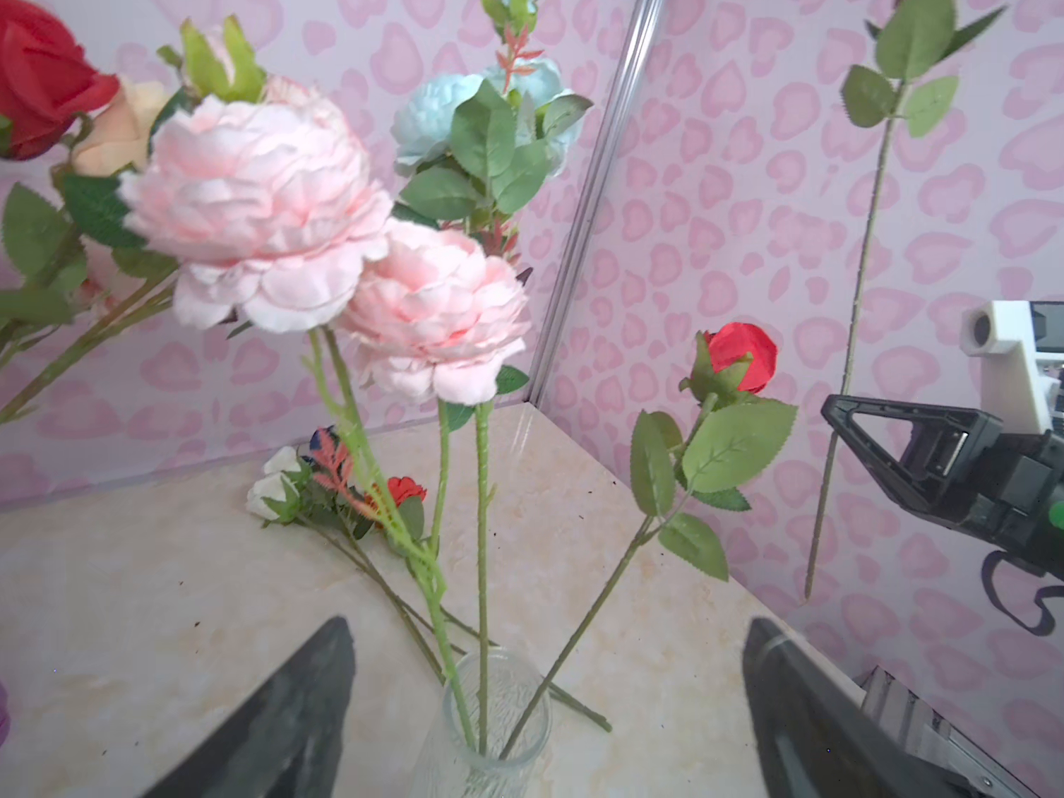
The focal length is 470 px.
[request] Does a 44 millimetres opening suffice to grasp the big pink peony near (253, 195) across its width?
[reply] Nope.
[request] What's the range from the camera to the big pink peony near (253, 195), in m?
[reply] 0.130 metres.
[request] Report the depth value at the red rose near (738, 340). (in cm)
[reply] 34.6 centimetres.
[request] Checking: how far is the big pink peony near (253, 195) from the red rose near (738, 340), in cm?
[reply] 31.0 centimetres.
